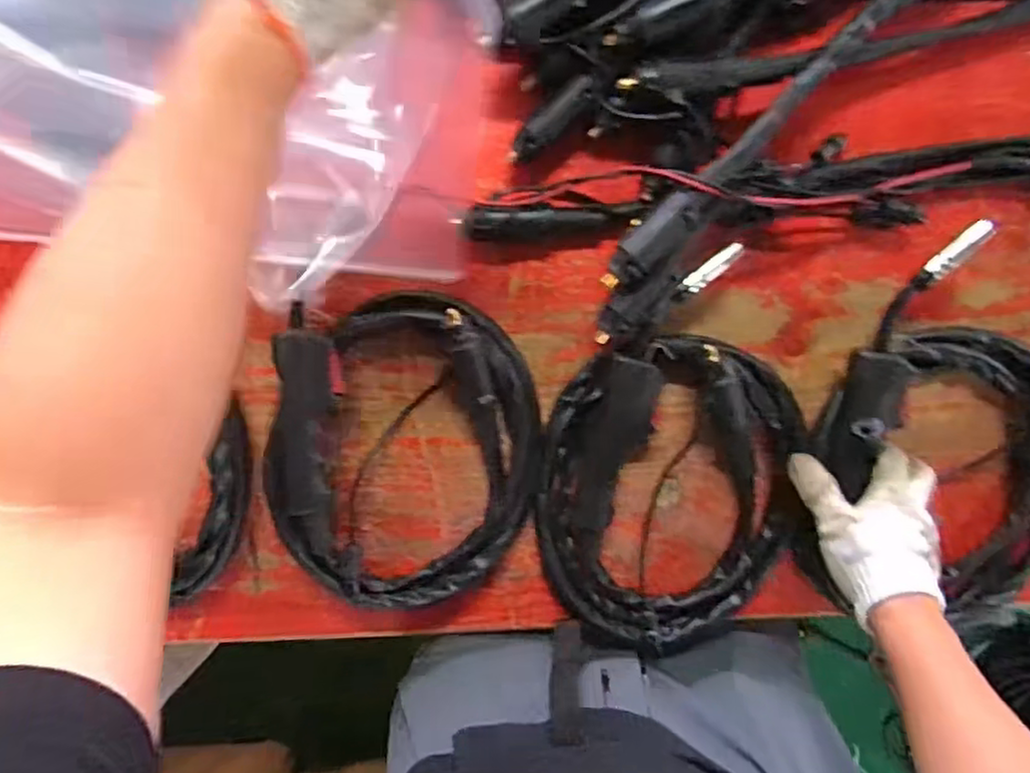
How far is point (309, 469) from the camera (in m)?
0.573
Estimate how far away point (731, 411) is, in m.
0.591
